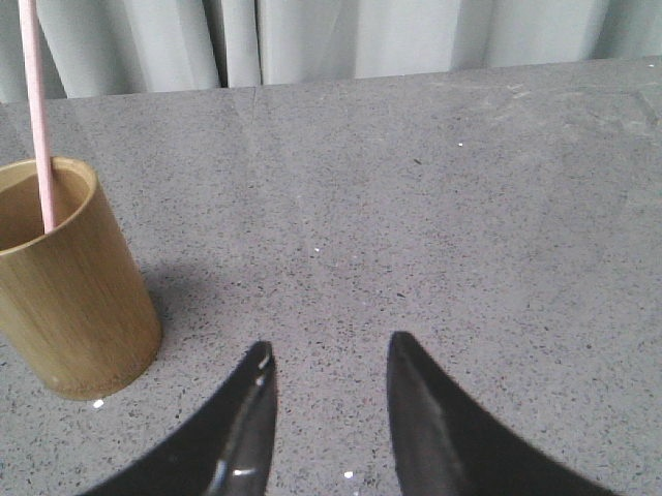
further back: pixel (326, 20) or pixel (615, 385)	pixel (326, 20)
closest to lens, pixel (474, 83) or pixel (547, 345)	pixel (547, 345)
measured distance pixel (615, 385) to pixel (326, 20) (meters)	0.488
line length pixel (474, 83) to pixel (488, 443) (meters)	0.597
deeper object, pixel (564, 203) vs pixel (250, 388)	pixel (564, 203)
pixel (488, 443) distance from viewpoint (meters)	0.070
